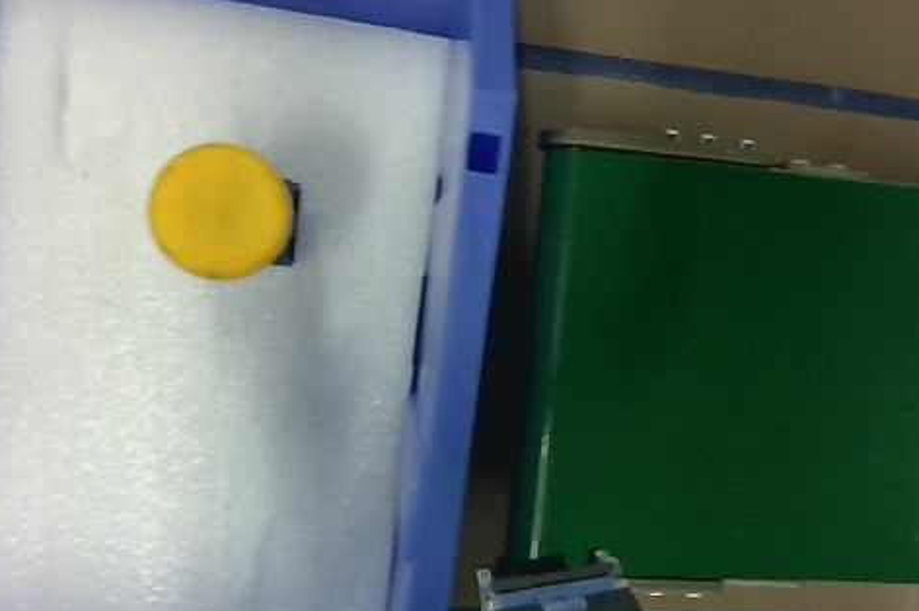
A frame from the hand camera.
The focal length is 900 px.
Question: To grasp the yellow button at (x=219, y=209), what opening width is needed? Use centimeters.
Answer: 4cm

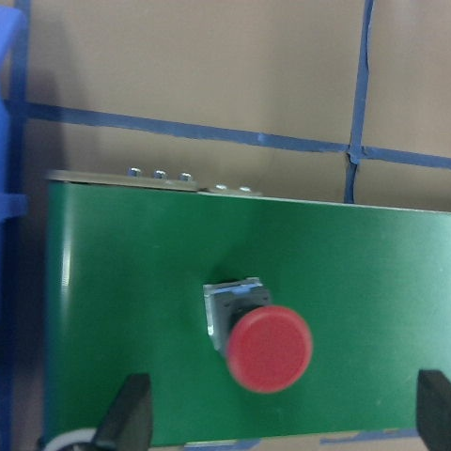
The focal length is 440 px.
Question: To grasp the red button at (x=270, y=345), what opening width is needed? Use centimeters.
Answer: 4cm

